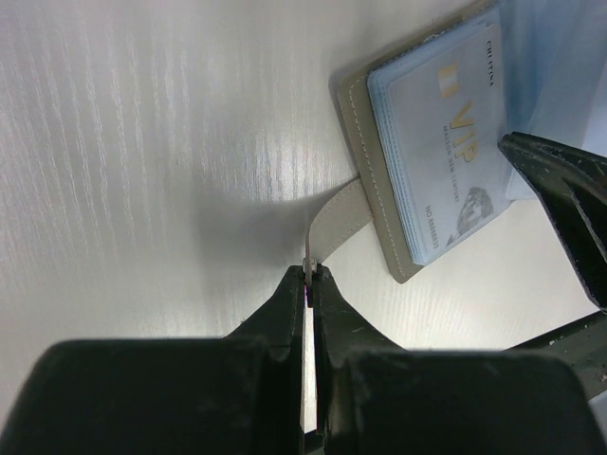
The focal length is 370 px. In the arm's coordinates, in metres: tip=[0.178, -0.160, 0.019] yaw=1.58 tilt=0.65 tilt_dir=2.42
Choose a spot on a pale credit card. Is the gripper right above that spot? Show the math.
Pale credit card: at (448, 106)
Spot straight below the gripper: (300, 264)
Offset right in the picture ≈ 0.061 m
Offset up in the picture ≈ 0.062 m
Picture right, in the arm's axes = (cos(yaw), sin(yaw)) = (cos(1.58), sin(1.58)) = (-0.009, 1.000)
Picture up, in the arm's axes = (-sin(yaw), cos(yaw)) = (-1.000, -0.009)
Move = offset right * picture right + offset up * picture up = 0.061 * (-0.009, 1.000) + 0.062 * (-1.000, -0.009) = (-0.063, 0.060) m
Goal = tip + move = (0.178, -0.160) + (-0.063, 0.060) = (0.115, -0.100) m
Distance to move = sqrt((-0.063)^2 + 0.060^2) = 0.087 m
Lined up (within 0.02 m)? 0.087 >= 0.02, so no
